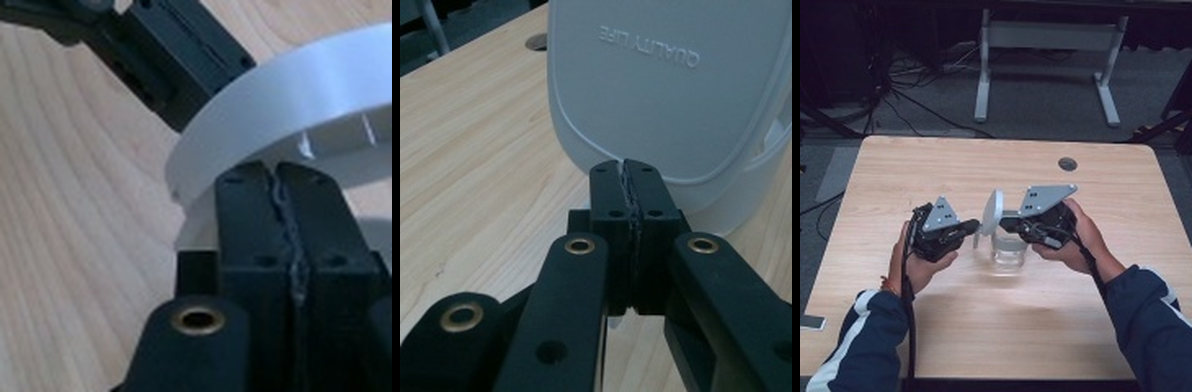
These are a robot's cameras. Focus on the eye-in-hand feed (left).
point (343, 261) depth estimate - 8 cm
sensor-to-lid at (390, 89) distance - 9 cm
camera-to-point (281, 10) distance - 36 cm
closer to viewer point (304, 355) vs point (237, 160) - point (304, 355)
